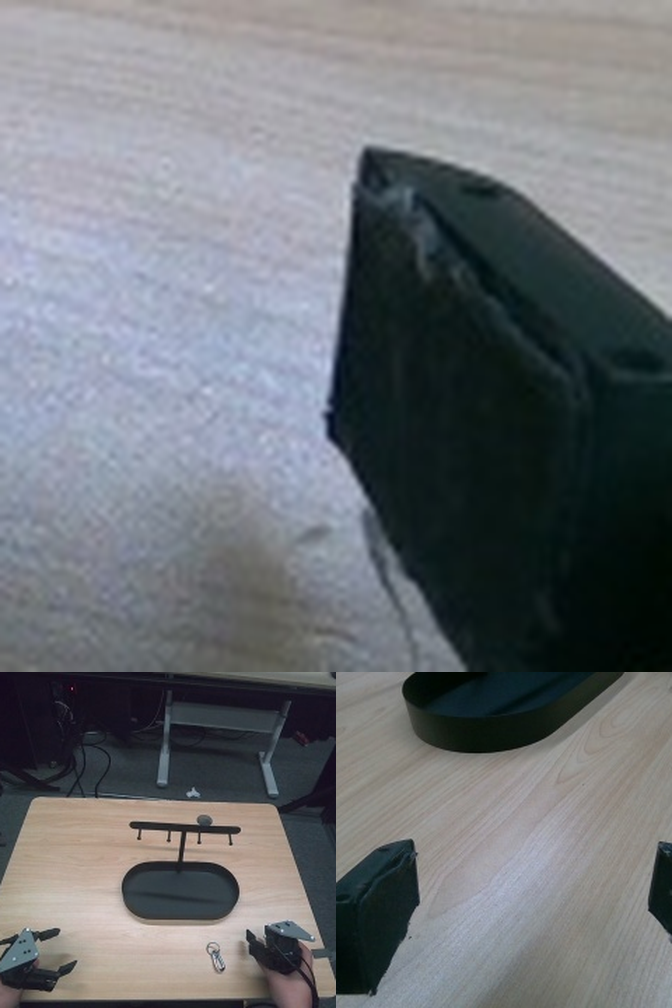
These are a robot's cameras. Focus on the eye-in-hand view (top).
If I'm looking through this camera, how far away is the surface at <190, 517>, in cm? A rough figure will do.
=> 12 cm.
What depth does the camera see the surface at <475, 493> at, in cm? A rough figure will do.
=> 9 cm from the camera.
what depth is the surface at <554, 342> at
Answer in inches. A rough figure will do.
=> 3 in from the camera.
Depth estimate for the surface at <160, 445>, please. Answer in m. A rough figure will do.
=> 0.13 m from the camera.
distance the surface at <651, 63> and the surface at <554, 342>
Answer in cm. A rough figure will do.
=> Approximately 9 cm.
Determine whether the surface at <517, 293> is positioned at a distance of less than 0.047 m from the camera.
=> No.
